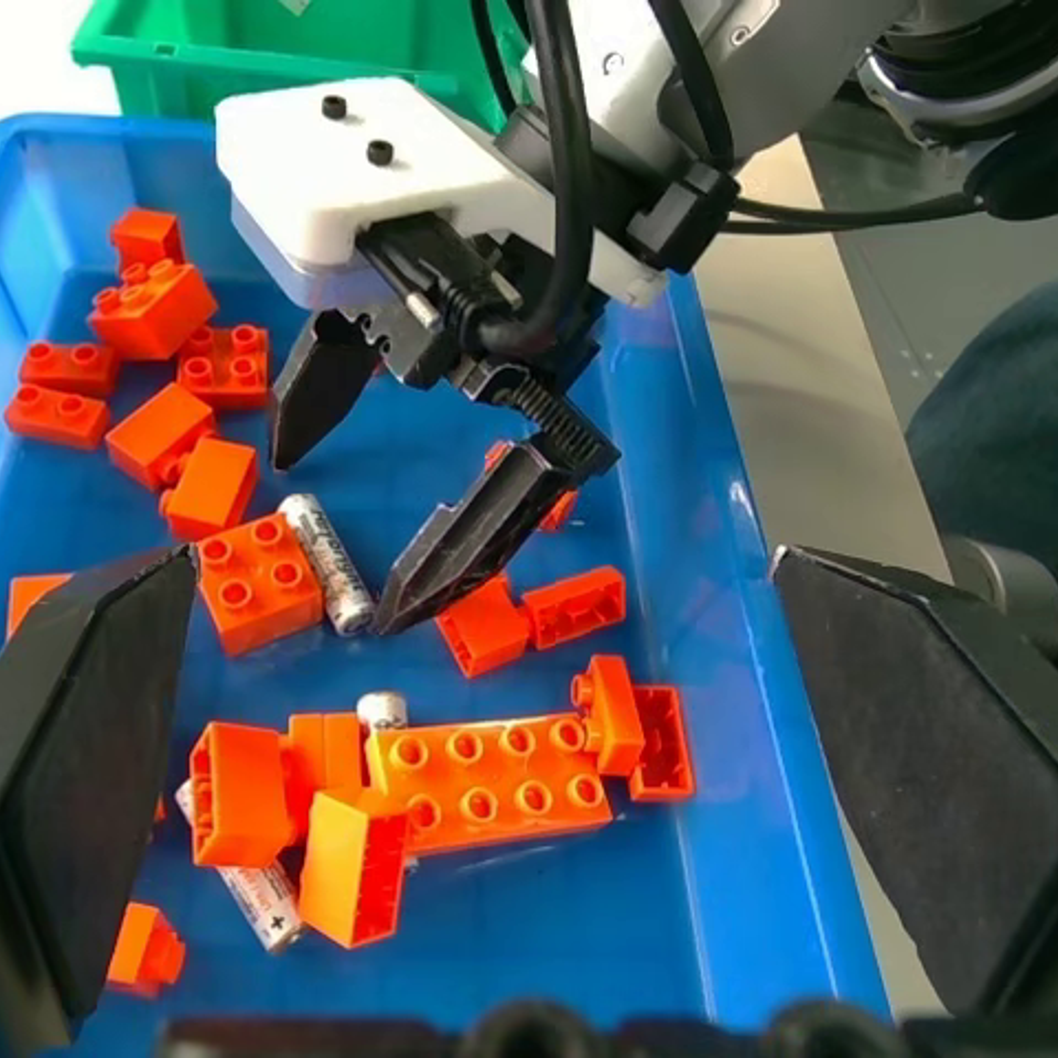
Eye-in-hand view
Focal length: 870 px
**Question:** Would you mind estimating how wide the orange brick at (261, 589) is?
**Answer:** 0.029 m.

**Question:** I want to know how far the orange brick at (261, 589) is from the camera.
**Answer:** 0.229 m.

**Question:** How far apart, point to point, are the blue bin at (710, 904) and the orange brick at (261, 589)?
**Answer:** 0.133 m.

